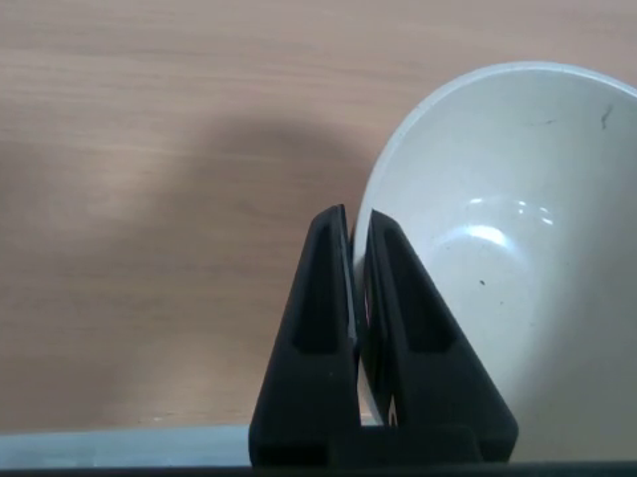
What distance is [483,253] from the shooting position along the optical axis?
6.96 inches

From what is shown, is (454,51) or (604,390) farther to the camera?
(454,51)

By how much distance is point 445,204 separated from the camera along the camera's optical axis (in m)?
0.169

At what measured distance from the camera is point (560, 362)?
6.60 inches

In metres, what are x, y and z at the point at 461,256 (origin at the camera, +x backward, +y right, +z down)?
(-0.174, 0.058, 0.007)

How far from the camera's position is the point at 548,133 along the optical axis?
0.161 m

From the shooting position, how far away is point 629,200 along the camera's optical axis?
6.51 inches

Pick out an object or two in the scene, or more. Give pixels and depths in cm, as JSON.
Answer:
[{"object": "bowl", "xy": [563, 265], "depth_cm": 17.7}]

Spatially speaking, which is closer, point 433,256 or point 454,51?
point 433,256

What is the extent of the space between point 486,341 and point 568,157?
3.09 inches

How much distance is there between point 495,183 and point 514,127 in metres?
0.023

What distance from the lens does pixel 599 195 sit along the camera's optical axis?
16.9cm

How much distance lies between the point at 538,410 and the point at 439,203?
87mm

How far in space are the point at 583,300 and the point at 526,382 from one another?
0.041 meters

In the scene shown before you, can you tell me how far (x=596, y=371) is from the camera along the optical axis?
161mm

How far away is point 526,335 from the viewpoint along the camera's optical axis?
0.568 feet

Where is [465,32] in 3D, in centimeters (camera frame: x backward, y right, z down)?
(-30.9, 10.5, -14.8)
